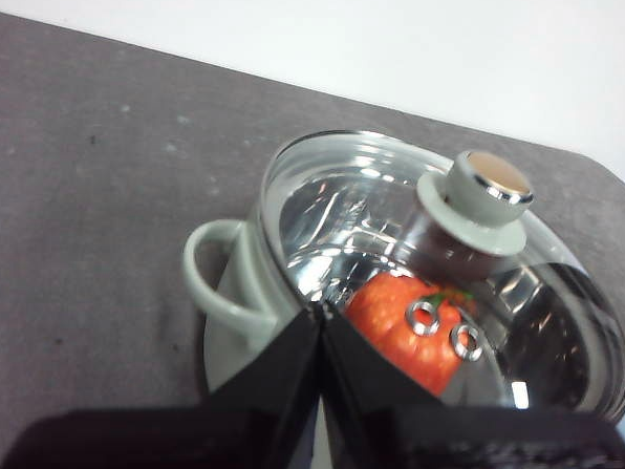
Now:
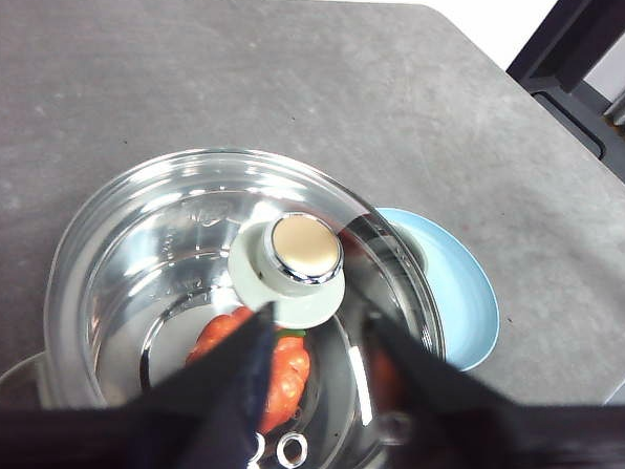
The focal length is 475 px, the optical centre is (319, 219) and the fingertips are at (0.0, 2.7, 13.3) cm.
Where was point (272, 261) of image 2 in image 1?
[465, 173]
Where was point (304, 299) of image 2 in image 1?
[489, 231]
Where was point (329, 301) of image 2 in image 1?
[512, 242]
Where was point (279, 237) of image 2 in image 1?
[473, 159]
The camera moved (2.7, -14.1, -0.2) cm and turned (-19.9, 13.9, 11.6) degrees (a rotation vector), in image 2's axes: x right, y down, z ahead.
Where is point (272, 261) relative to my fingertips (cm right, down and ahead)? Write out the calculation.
Same point in image 1: (465, 173)
Lens distortion: small
Corrected for the turn = (465, 173) rotated by (19.9, -13.9, -11.6) degrees = (324, -20)
Shift in y = -20 - 261 = -281 px
Pixels from centre = -20 - 219 = -239 px
Depth = (focal length · move down - pixels from centre · move ahead) / shift = (475 · (-14.1) - (-239) · (-0.2)) / (-281) = (-6697.5 - 47.8) / (-281) = -6745.3 / (-281) = 24.0 cm
Right of the camera = (x - centre x) · depth / focal length = (272 - 319) · 24.0 / 475 = -2.4 cm
Down from the camera = (y - centre y) · depth / focal length = (261 - 219) · 24.0 / 475 = 2.1 cm
From the fingertips = (right, down, depth) - fingertips = (-2.4, 2.1, 24.0) - (0.0, 2.7, 13.3) = (-2.4, -0.6, 10.7) cm
Between the fingers? no
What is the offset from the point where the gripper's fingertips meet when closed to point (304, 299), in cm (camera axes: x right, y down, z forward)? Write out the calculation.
Same point in image 1: (489, 231)
Lens distortion: small
Corrected for the turn = (489, 231) rotated by (19.9, -13.9, -11.6) degrees = (355, 41)
Shift in y = 41 - 299 = -258 px
Pixels from centre = 41 - 219 = -178 px
Depth = (focal length · move down - pixels from centre · move ahead) / shift = (475 · (-14.1) - (-178) · (-0.2)) / (-258) = (-6697.5 - 35.6) / (-258) = -6733.1 / (-258) = 26.1 cm
Right of the camera = (x - centre x) · depth / focal length = (304 - 319) · 26.1 / 475 = -0.8 cm
Down from the camera = (y - centre y) · depth / focal length = (299 - 219) · 26.1 / 475 = 4.4 cm
From the fingertips = (right, down, depth) - fingertips = (-0.8, 4.4, 26.1) - (0.0, 2.7, 13.3) = (-0.8, 1.7, 12.8) cm
Between the fingers? no
